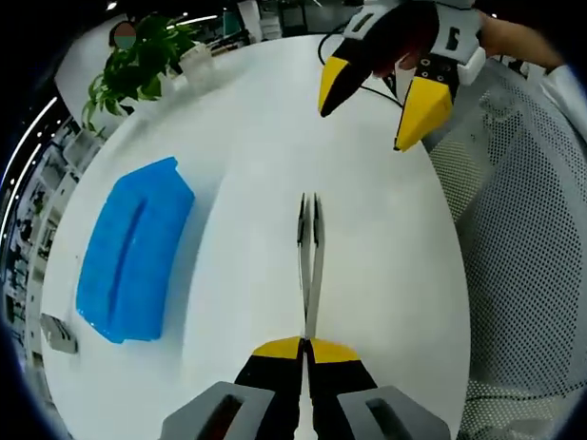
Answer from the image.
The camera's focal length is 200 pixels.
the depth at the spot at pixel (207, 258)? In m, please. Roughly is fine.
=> Maybe 0.16 meters.
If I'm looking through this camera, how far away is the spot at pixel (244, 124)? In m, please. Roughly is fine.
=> 0.26 meters, roughly.
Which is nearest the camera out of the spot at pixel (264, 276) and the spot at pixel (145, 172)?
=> The spot at pixel (264, 276).
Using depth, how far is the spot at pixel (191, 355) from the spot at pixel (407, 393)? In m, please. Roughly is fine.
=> It's about 0.16 meters.
